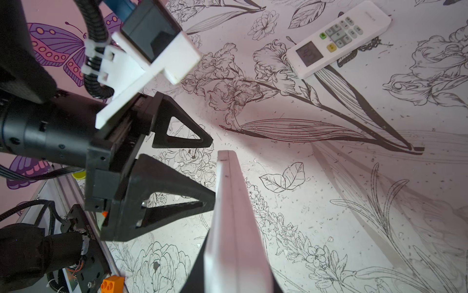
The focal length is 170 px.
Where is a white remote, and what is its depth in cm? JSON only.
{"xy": [364, 21], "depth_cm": 23.6}
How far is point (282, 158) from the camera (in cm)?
25.1
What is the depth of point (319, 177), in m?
0.23
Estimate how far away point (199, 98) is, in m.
0.35
